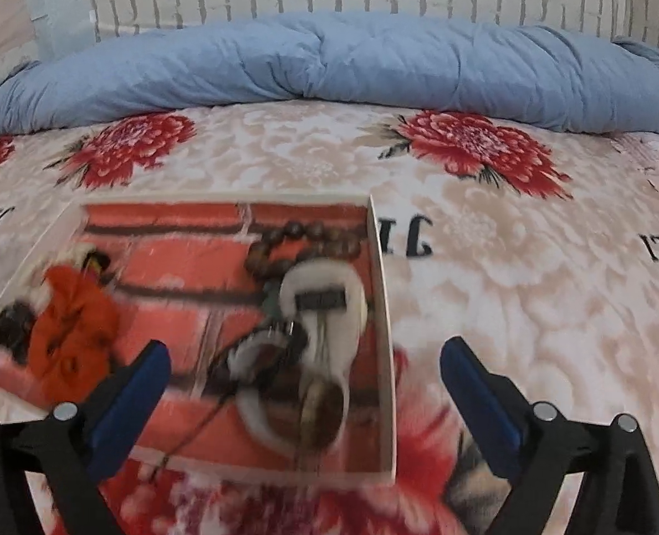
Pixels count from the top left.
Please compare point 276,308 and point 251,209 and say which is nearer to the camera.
point 276,308
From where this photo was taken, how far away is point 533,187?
~15.0 inches
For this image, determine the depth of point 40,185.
~15.9 inches
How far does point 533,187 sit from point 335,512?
~16.4 inches
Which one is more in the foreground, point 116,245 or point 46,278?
point 46,278
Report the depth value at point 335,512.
~6.3 inches
